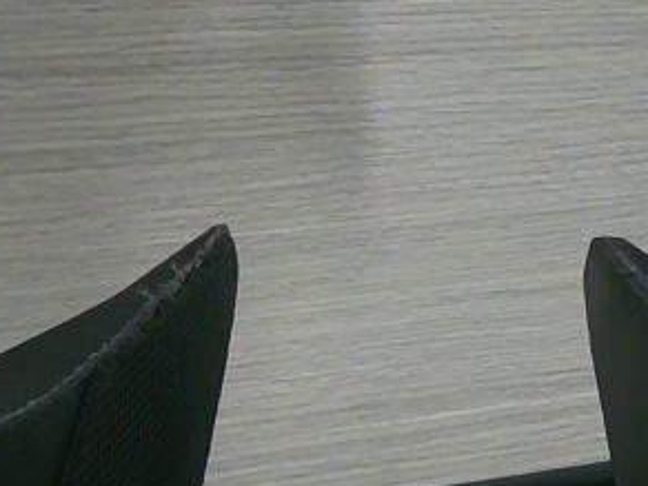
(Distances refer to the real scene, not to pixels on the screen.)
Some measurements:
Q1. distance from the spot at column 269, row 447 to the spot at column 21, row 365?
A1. 236 millimetres

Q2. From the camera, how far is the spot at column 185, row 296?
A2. 118 millimetres

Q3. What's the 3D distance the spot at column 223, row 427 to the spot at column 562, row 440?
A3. 128 millimetres

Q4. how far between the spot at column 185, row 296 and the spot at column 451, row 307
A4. 208 millimetres

